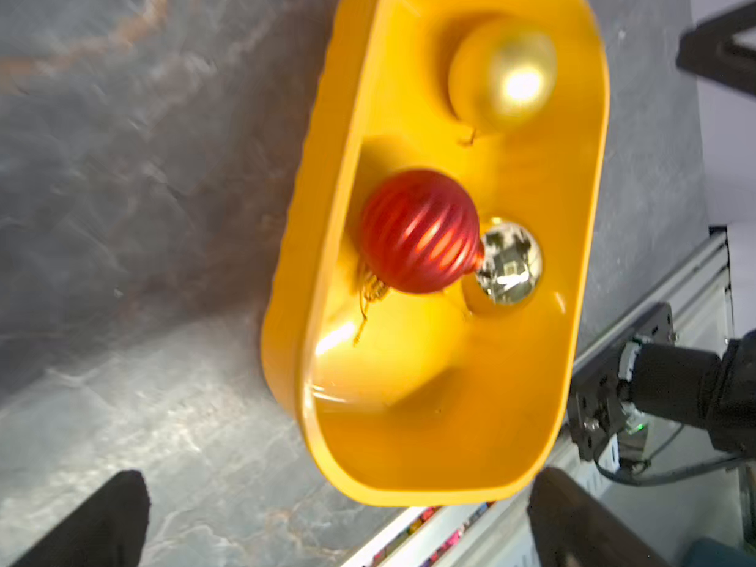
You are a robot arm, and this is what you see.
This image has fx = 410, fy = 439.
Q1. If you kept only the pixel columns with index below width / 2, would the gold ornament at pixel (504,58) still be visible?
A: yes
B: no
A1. B

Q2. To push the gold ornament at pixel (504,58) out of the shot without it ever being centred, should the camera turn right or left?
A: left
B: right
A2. A

